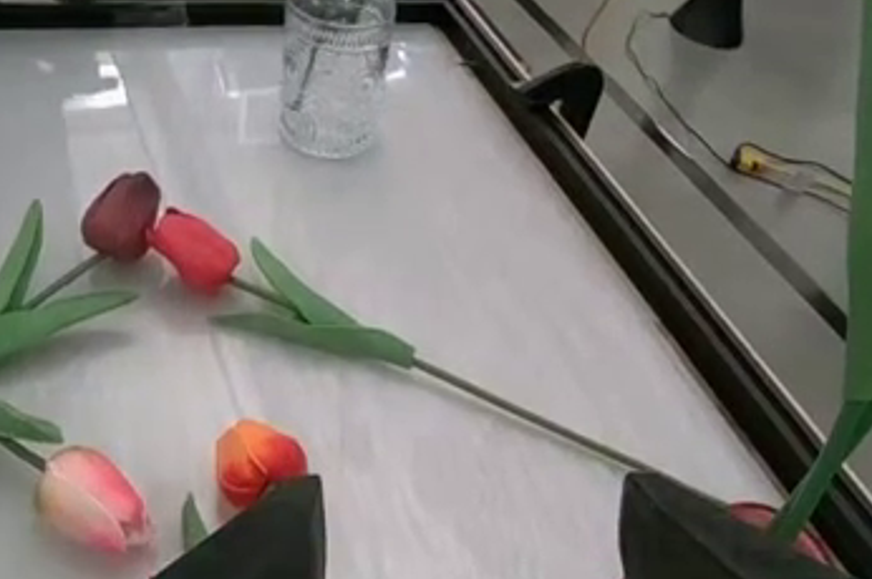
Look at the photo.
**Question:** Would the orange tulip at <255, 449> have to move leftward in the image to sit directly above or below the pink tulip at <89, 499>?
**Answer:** yes

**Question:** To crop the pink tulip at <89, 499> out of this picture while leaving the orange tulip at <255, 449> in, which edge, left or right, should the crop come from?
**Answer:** left

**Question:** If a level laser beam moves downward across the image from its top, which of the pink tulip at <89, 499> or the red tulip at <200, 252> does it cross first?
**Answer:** the red tulip

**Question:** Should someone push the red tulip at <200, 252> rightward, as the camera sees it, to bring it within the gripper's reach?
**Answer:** yes

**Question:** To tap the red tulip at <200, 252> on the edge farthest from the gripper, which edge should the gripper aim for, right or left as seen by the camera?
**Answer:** left

